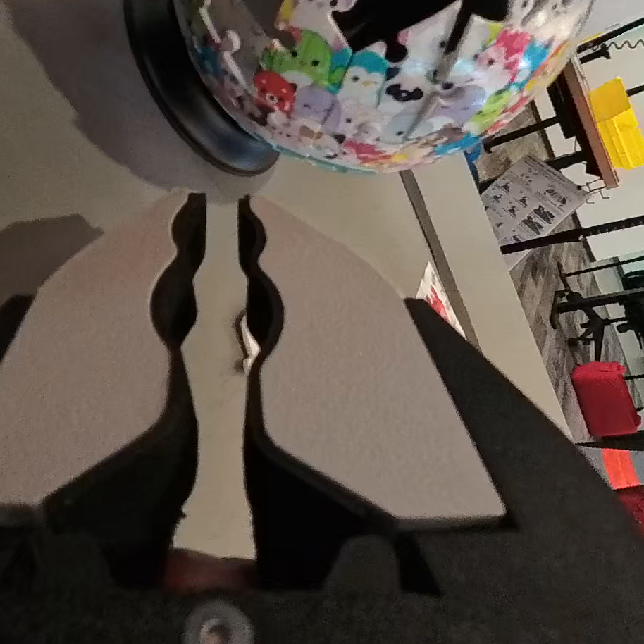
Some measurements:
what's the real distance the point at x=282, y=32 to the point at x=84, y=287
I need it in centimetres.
Straight line: 8.4 centimetres.

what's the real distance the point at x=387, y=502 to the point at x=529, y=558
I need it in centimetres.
Straight line: 1.5 centimetres.

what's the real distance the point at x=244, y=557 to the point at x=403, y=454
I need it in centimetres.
Straight line: 11.0 centimetres.

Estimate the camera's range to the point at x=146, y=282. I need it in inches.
Roughly 3.6 inches from the viewpoint.

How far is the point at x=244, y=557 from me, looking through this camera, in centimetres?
16.8 centimetres or so.

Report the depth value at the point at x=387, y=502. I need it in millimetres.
Roughly 70 millimetres from the viewpoint.

